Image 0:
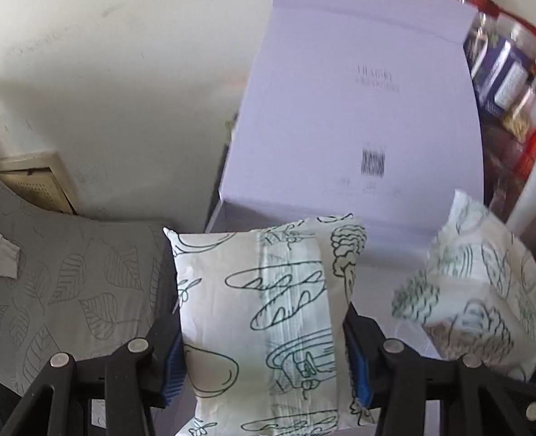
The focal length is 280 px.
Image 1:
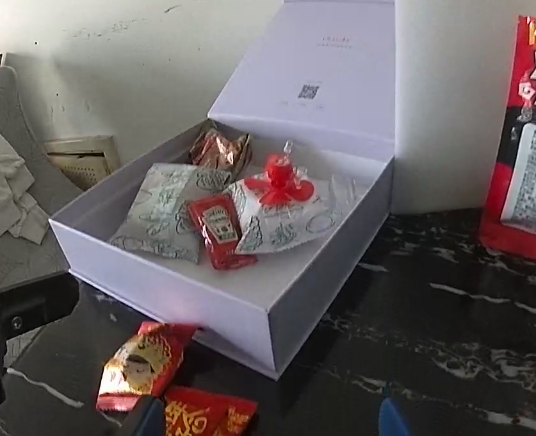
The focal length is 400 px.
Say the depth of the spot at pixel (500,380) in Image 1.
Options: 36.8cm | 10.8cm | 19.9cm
19.9cm
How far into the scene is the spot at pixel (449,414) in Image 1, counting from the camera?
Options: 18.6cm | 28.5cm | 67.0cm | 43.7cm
18.6cm
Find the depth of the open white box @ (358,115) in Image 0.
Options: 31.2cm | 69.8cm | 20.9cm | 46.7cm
20.9cm
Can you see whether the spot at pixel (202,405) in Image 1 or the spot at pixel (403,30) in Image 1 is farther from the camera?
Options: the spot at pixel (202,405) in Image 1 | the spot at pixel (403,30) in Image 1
the spot at pixel (403,30) in Image 1
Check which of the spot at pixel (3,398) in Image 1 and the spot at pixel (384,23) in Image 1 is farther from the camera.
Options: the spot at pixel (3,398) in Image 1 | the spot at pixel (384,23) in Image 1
the spot at pixel (384,23) in Image 1
